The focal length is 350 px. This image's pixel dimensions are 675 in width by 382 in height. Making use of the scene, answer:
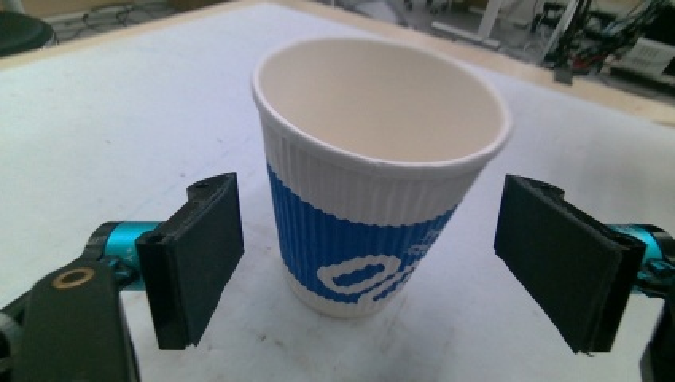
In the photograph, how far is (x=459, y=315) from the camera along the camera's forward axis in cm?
15.2

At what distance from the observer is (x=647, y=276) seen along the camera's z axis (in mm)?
64

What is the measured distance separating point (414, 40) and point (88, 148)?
0.37m

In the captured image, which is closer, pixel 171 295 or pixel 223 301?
pixel 171 295

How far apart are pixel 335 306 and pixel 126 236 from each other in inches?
3.22

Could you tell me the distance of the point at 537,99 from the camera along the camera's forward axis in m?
0.32

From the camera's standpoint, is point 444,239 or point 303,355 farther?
point 444,239

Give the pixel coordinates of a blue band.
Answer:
(358, 241)

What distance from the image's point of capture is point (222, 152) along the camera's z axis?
218 millimetres

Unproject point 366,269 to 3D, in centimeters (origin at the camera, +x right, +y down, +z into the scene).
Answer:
(0.9, 2.5, 11.2)

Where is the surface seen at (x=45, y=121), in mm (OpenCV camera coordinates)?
(-190, -45, 223)

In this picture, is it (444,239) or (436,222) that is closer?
(436,222)

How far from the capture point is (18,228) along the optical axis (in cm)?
16.2

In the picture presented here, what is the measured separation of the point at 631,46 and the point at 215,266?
2.82 metres

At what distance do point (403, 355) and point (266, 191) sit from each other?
0.362ft

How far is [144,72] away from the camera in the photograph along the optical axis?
0.929ft

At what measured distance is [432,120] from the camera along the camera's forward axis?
0.424 ft

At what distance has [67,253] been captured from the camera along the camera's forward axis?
0.15 meters
